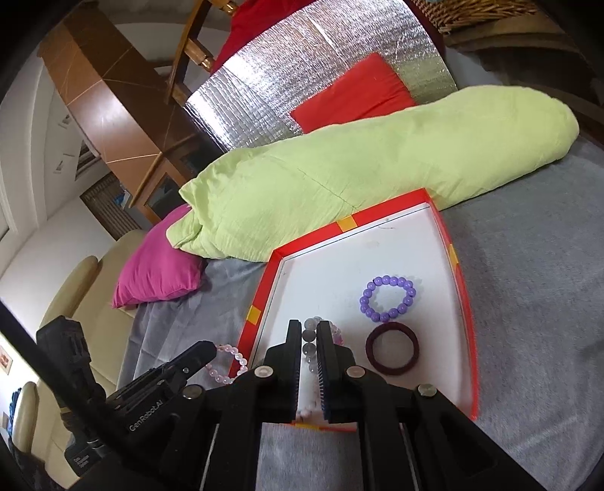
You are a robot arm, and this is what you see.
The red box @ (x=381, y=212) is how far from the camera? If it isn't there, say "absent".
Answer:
About 29.7 centimeters.
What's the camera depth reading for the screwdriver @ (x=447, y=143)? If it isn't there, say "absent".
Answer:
absent
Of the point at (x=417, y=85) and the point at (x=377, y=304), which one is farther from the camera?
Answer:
The point at (x=417, y=85) is further away.
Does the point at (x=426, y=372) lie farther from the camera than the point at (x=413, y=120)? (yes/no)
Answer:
No.
